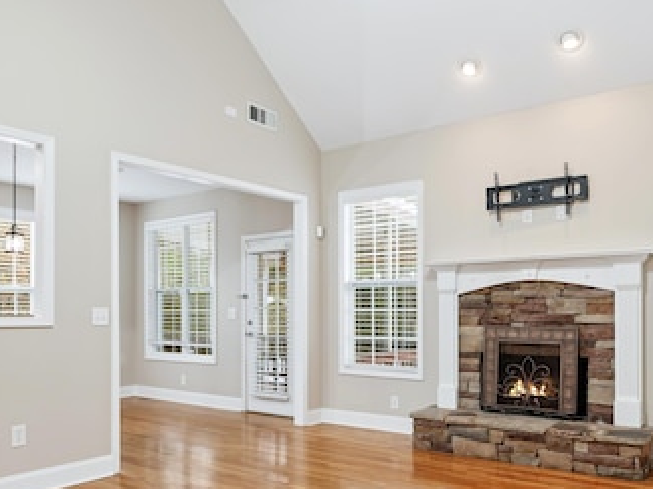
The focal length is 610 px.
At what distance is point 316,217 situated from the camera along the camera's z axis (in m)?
6.65

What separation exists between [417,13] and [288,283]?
3150 mm

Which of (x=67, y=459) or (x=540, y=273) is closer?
(x=67, y=459)

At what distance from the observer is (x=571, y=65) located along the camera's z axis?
5020 millimetres

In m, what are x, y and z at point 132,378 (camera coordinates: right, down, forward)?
(-2.75, 1.94, 8.61)

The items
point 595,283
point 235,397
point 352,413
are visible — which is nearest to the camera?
point 595,283

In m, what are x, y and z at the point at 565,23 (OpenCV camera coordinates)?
(1.80, -1.64, 4.80)

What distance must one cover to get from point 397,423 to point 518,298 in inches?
68.9

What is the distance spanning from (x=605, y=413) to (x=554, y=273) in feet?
3.92

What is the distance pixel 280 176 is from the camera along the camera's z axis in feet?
20.3

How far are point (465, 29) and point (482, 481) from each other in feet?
11.6

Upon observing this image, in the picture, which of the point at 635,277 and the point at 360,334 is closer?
the point at 635,277

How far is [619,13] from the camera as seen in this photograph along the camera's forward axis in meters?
4.59

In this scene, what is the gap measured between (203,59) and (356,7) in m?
1.36

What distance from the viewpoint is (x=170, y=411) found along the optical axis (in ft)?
23.9

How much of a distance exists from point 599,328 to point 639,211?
967 mm

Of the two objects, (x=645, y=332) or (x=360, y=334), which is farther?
(x=360, y=334)

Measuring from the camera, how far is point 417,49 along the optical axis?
215 inches

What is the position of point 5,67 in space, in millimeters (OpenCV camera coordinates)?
(-2031, -1096, 4078)

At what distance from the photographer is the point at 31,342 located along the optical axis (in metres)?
4.06

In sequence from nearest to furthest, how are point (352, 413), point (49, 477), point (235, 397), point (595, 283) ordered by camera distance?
point (49, 477), point (595, 283), point (352, 413), point (235, 397)

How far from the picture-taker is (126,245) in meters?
8.91

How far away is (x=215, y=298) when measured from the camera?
307 inches
